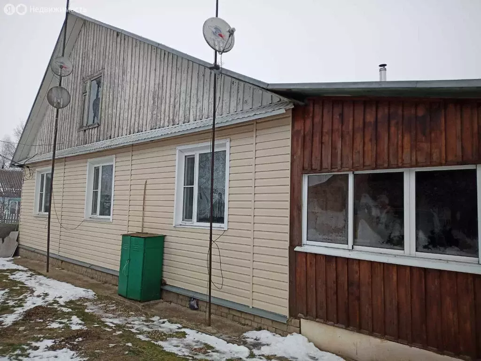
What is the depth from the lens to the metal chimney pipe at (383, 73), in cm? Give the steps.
Edges: (382, 63), (382, 81)
Physical size across the line of sight ≈ 35.5 cm
Size in the image = 81 - 63 = 18 px
Focal length ≈ 340 px
Depth = focal length × physical size / size in the image = 340 × 35.5 / 18 = 670.6 cm
